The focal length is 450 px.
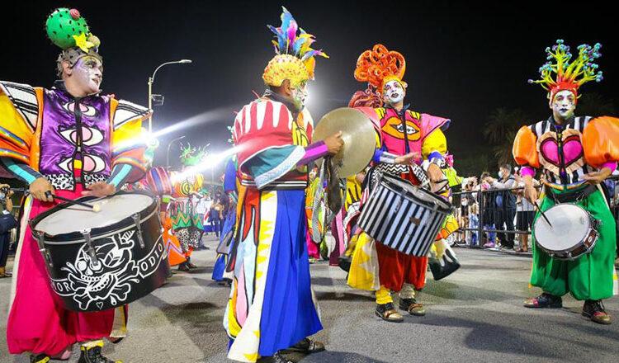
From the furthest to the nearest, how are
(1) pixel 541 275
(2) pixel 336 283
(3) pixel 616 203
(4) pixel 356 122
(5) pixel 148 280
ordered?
(3) pixel 616 203
(2) pixel 336 283
(1) pixel 541 275
(4) pixel 356 122
(5) pixel 148 280

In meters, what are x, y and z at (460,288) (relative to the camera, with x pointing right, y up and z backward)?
(1.98, -1.41, -5.93)

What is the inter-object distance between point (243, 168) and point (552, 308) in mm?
3694

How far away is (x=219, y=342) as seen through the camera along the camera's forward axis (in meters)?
3.55

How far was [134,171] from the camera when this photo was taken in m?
2.96

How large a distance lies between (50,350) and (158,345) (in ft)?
3.32

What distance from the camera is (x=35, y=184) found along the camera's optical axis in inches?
101

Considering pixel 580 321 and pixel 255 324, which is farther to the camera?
pixel 580 321

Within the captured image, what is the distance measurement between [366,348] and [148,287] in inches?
66.4

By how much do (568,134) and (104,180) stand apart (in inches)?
163

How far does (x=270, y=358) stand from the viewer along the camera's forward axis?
2.93m

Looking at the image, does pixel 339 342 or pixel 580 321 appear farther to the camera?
pixel 580 321

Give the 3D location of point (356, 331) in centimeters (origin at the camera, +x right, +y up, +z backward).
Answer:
(39, -127, -380)

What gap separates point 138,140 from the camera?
9.93ft

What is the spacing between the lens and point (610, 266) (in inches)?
166

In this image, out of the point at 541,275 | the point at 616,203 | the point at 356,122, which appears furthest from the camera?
the point at 616,203

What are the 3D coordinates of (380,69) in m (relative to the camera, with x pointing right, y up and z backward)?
(0.78, 1.24, -5.00)

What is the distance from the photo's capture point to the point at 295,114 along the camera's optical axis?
3205 millimetres

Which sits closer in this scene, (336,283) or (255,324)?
(255,324)

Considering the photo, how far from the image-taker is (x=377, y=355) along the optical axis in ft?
10.4

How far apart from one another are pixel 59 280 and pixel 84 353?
2.20ft

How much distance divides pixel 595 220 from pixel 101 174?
164 inches

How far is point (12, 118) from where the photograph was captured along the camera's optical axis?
2.67 meters
